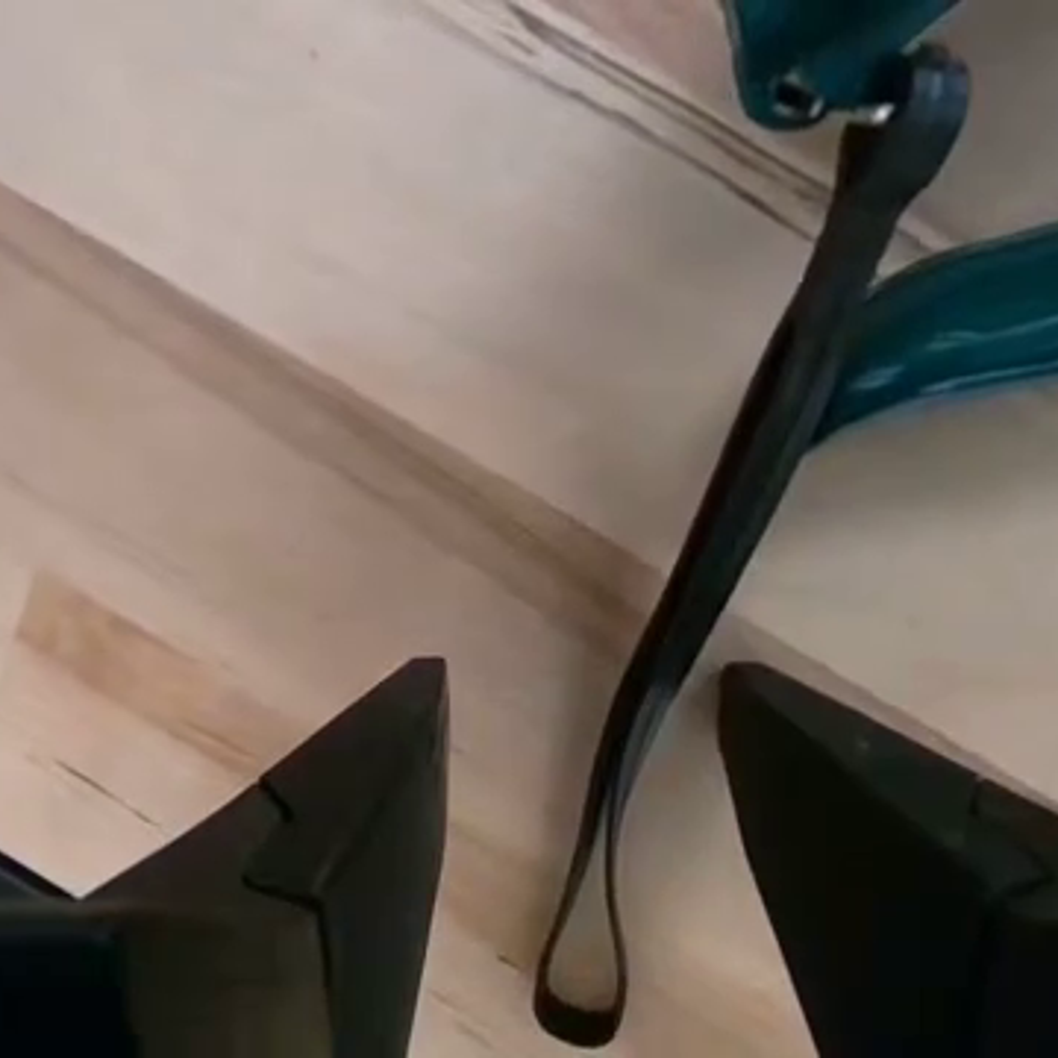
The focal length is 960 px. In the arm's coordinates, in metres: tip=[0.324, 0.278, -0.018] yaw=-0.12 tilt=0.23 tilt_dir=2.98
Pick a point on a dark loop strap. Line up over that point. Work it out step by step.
Dark loop strap: pixel (715, 589)
Where the gripper would land: (606, 693)
Error right in the image ≈ 0.011 m
Error up in the image ≈ 0.017 m
Image right, in the arm's axes = (cos(yaw), sin(yaw)) = (cos(-0.12), sin(-0.12)) = (0.993, -0.120)
Image up, in the arm's axes = (-sin(yaw), cos(yaw)) = (0.120, 0.993)
Move = error right · image right + error up · image up = 0.011 · (0.993, -0.120) + 0.017 · (0.120, 0.993) = (0.013, 0.016) m
Target = tip + move = (0.324, 0.278) + (0.013, 0.016) = (0.337, 0.294) m
Length of the move = √(0.013² + 0.016²) = 0.021 m
Lined up to begin with (within 0.02 m)? 0.021 ≥ 0.02, so no
